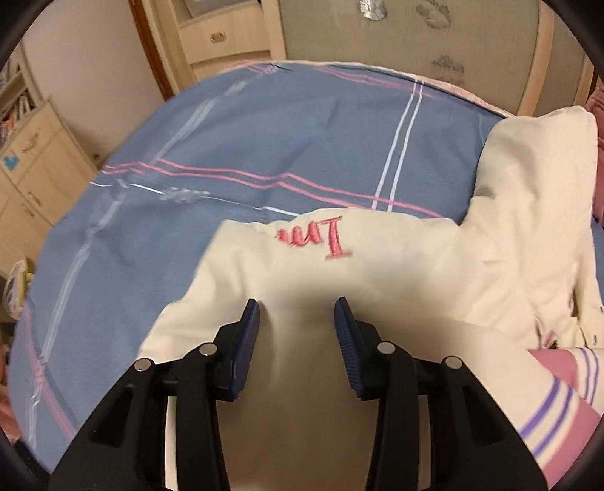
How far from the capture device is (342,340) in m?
0.096

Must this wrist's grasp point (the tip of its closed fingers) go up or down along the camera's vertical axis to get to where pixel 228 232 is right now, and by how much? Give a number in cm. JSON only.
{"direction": "up", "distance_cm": 4.5}

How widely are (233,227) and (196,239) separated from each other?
33mm

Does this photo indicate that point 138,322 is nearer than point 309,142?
Yes

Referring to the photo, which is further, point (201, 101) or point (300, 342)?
point (201, 101)

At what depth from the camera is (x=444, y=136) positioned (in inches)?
8.84

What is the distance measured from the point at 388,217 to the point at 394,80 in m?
0.362

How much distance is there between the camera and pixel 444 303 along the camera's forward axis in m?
0.106

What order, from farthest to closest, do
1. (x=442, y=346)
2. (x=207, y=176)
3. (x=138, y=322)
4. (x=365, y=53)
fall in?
1. (x=365, y=53)
2. (x=207, y=176)
3. (x=138, y=322)
4. (x=442, y=346)

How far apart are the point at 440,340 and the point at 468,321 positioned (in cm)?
2.2

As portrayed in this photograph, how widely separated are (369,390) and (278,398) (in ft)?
0.167

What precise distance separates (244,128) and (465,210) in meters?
0.260

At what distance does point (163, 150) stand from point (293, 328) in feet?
0.979

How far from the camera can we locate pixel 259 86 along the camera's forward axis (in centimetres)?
32.7

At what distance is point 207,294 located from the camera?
0.393 ft

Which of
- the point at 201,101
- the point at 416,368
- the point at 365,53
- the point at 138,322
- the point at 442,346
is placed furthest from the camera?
the point at 365,53

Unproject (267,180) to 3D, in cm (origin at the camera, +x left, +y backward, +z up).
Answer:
(2.8, -20.0, 5.9)

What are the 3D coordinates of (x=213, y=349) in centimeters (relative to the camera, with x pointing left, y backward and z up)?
(3.1, -7.5, -3.7)

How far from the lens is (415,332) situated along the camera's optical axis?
0.334 ft

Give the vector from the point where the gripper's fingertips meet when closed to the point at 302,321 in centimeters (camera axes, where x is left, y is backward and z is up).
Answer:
(-0.1, 1.6, -0.1)

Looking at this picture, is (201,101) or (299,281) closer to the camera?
(299,281)

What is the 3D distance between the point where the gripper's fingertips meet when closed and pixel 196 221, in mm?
104

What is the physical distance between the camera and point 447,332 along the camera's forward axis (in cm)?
9.8

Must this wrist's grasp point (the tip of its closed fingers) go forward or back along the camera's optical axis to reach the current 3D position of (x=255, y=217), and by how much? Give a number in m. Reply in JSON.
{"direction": "forward", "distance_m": 0.046}

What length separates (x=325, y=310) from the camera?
0.378 feet

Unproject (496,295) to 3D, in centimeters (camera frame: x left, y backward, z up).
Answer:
(-11.7, -9.8, -2.9)

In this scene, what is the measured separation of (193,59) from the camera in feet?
2.161
